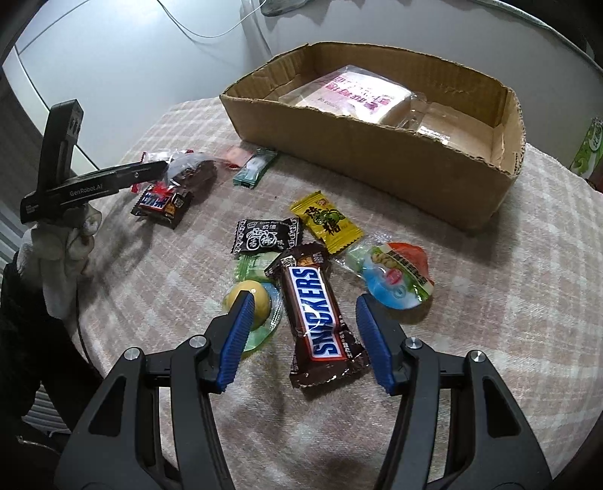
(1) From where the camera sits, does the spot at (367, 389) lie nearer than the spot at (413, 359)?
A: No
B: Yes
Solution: A
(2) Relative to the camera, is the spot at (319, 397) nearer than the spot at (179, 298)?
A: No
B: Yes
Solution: B
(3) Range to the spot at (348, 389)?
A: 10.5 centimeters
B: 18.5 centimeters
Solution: A
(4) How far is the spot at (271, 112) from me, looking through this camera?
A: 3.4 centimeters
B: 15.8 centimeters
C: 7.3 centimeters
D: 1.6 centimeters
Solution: B
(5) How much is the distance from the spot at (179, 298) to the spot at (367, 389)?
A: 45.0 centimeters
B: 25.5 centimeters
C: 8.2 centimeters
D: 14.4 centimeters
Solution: D
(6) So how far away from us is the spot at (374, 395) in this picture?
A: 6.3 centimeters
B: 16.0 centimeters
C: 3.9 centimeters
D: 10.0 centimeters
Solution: D
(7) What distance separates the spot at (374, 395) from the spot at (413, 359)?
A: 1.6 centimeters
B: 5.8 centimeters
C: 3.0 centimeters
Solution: B
